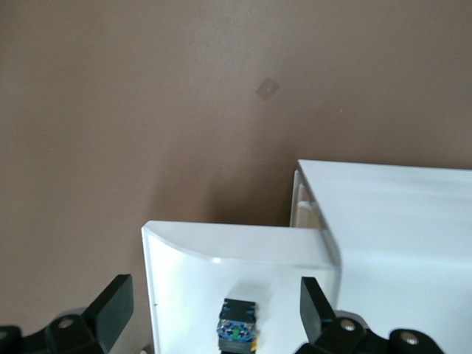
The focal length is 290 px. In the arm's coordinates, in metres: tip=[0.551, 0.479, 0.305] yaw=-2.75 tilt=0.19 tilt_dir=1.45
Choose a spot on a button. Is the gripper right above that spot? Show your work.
Button: pixel (237, 327)
Spot straight below the gripper: (247, 161)
Error right in the picture: about 0.004 m
Error up in the picture: about -0.103 m
Picture right, in the arm's axes = (cos(yaw), sin(yaw)) = (cos(-2.75), sin(-2.75)) = (-0.924, -0.382)
Picture up, in the arm's axes = (-sin(yaw), cos(yaw)) = (0.382, -0.924)
Move = error right * picture right + error up * picture up = 0.004 * (-0.924, -0.382) + (-0.103) * (0.382, -0.924) = (-0.043, 0.094) m
Target = tip + move = (0.551, 0.479) + (-0.043, 0.094) = (0.508, 0.573) m
Length of the move = sqrt((-0.043)^2 + 0.094^2) = 0.103 m
Lined up (within 0.02 m)? 0.103 >= 0.02, so no
